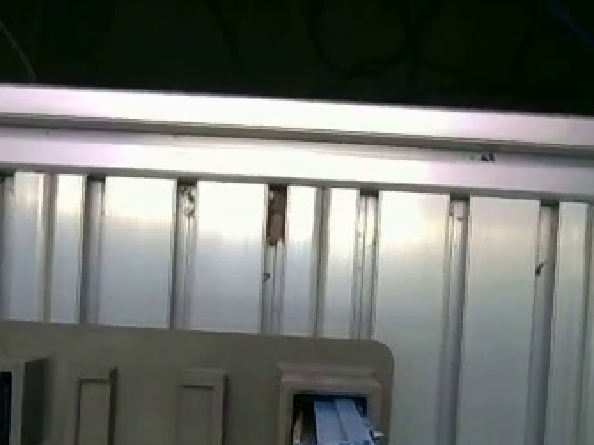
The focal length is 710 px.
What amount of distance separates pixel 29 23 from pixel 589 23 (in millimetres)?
891

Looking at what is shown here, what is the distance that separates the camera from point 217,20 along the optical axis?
1155 millimetres

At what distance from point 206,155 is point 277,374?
101 mm

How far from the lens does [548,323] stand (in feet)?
1.01

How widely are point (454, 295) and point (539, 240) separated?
0.05 metres

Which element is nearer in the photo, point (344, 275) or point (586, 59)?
point (344, 275)

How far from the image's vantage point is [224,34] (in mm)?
1151

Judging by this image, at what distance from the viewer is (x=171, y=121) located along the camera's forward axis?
315 mm

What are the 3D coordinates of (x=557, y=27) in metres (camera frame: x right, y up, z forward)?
(0.417, 0.309, 1.156)

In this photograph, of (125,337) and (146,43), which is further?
(146,43)

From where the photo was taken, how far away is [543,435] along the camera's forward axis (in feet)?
0.99

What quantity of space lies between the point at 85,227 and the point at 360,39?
0.91 metres

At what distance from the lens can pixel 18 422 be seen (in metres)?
0.27

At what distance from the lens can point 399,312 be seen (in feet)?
1.01

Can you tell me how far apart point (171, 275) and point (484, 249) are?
138 millimetres

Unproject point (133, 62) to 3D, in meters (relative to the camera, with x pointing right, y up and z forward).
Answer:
(-0.254, 0.246, 1.141)

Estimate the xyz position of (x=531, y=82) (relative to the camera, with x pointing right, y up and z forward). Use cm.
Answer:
(37.1, 21.9, 113.9)

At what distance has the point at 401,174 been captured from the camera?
1.028 feet

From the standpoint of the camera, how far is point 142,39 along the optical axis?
1.15m

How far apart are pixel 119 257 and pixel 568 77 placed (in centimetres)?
100.5

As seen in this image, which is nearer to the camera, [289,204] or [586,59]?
[289,204]
